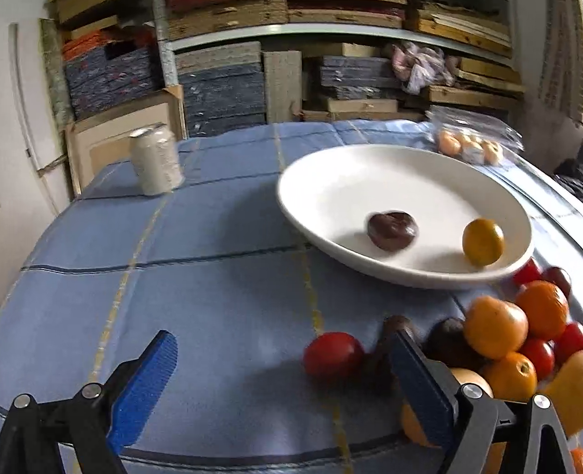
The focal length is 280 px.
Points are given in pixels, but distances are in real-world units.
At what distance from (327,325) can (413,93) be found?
4.283 ft

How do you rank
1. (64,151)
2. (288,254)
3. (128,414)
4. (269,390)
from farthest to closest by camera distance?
(64,151) > (288,254) > (269,390) > (128,414)

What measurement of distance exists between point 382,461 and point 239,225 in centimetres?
23.4

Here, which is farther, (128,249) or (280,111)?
(280,111)

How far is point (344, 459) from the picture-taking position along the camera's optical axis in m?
0.10

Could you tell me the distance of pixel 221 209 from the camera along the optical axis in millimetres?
301

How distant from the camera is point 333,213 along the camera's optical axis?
268 mm

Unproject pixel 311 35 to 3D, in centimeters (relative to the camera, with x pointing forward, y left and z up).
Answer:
(110.6, -10.4, 98.0)

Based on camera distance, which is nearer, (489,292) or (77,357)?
(77,357)

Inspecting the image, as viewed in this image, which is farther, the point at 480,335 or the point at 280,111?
the point at 280,111

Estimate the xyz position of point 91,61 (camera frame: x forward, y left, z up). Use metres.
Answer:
(0.957, 1.012, 0.933)

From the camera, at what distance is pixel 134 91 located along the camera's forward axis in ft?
3.61

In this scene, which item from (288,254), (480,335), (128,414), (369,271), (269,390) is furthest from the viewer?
(288,254)

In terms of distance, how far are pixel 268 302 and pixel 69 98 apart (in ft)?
5.44

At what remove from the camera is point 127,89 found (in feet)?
3.56

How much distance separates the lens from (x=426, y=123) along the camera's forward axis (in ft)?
1.89

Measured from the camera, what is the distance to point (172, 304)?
19.4 centimetres

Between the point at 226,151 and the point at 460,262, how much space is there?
403 mm

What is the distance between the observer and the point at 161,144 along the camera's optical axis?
316 mm

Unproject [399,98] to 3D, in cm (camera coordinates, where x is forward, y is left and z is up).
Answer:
(120.6, -53.8, 69.4)

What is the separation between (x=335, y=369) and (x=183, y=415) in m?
0.09

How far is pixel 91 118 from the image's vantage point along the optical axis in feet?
3.38

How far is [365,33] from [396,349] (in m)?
1.38
